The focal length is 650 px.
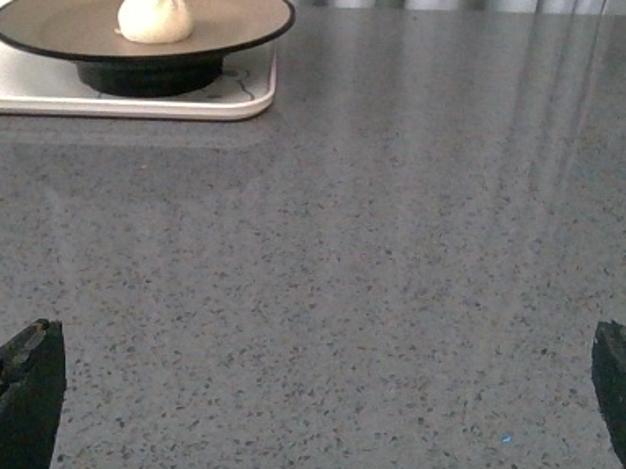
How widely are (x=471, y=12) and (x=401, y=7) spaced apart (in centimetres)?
8.2

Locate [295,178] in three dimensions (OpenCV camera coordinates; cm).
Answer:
(-1.1, -3.3, 37.8)

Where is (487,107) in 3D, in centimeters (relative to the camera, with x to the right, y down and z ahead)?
(12.8, -9.5, 48.6)

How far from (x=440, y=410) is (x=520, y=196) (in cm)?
17.5

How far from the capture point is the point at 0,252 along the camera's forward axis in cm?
30.1

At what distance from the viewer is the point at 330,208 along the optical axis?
0.352 m

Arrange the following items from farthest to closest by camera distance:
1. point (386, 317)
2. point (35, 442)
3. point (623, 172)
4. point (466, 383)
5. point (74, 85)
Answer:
point (74, 85), point (623, 172), point (386, 317), point (466, 383), point (35, 442)

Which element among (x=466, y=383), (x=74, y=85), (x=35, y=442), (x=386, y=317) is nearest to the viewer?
(x=35, y=442)

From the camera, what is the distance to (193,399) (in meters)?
0.236

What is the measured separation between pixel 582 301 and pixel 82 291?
0.221 metres

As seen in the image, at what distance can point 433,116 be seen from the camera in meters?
0.465

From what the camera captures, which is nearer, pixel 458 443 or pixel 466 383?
pixel 458 443

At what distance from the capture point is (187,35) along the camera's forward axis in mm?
497

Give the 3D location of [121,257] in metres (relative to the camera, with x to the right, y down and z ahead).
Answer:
(-0.091, 0.011, 0.303)

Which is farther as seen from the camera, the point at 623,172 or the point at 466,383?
the point at 623,172

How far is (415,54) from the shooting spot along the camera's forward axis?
1.913 ft

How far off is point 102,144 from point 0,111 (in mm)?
90

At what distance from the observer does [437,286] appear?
0.992 feet

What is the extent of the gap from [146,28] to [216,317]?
0.955ft

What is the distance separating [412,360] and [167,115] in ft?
0.830

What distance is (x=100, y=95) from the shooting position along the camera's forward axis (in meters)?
0.458

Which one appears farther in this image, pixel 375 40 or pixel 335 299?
pixel 375 40

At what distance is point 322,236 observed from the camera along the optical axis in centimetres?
32.9
